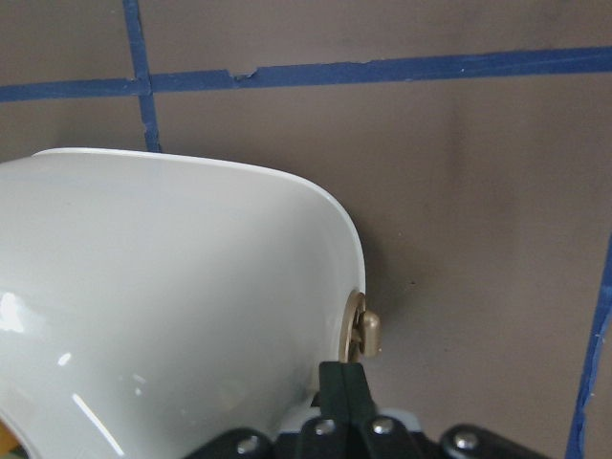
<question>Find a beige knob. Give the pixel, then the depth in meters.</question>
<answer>(363, 324), 0.193 m</answer>
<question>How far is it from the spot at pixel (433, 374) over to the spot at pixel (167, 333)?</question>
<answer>0.183 m</answer>
